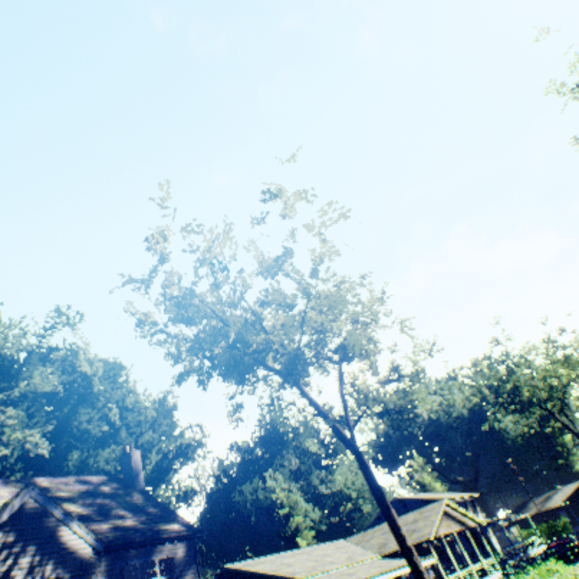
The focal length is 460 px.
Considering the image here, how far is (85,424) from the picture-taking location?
45758 millimetres

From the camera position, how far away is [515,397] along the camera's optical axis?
59.3 m

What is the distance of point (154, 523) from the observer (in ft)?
67.0

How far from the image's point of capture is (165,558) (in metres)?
19.7

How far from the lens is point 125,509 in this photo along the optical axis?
21020 mm

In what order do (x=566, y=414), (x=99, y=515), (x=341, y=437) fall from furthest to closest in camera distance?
(x=566, y=414) → (x=341, y=437) → (x=99, y=515)

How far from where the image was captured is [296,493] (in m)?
68.5

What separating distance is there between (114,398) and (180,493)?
17511mm

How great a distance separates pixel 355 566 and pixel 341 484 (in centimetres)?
3619

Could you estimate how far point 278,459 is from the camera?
77.7 metres

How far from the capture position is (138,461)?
24951 millimetres

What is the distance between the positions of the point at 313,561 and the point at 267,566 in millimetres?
3803

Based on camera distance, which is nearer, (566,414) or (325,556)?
(325,556)

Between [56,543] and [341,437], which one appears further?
[341,437]

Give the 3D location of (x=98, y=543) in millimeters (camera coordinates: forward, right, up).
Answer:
(16841, -7274, -9661)

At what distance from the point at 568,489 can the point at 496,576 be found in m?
57.7

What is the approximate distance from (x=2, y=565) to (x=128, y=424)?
42553mm

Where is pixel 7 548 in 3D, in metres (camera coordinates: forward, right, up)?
(14.85, -9.65, -8.95)

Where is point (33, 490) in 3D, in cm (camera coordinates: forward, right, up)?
(1600, -944, -752)

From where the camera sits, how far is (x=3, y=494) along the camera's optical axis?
1883 cm

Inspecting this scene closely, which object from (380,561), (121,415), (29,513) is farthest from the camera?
(121,415)

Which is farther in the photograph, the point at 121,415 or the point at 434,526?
the point at 121,415

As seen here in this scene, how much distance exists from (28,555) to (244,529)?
6008cm
